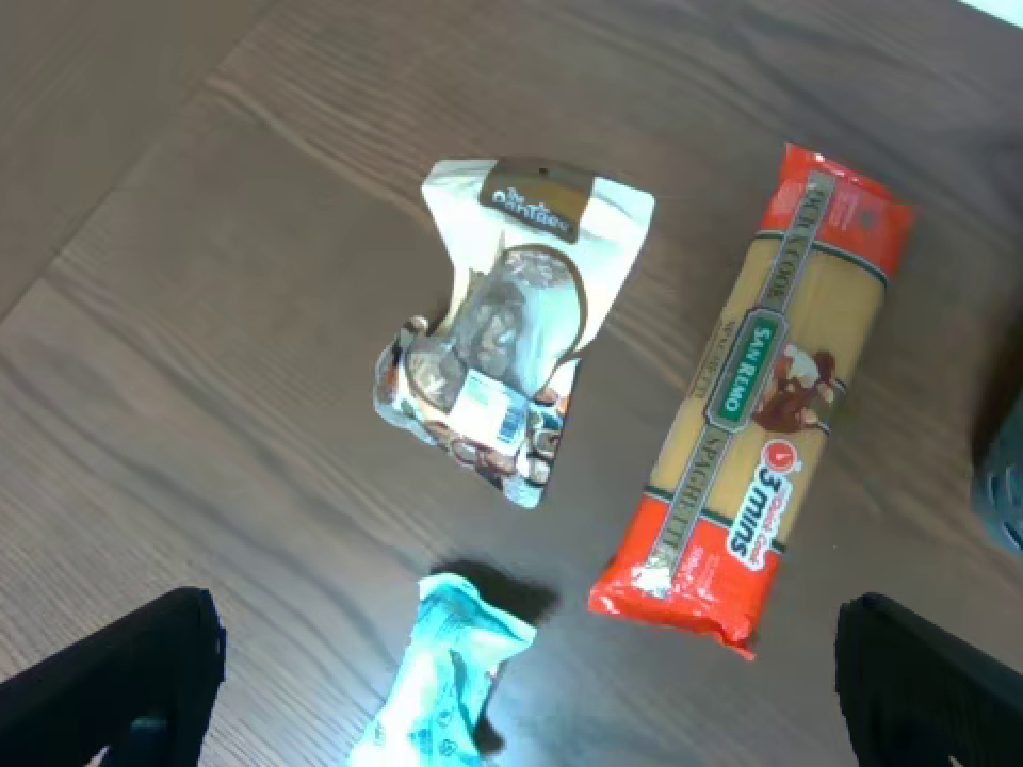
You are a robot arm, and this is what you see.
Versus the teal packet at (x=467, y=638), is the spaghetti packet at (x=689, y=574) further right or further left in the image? Right
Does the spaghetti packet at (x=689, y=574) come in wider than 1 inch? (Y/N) Y
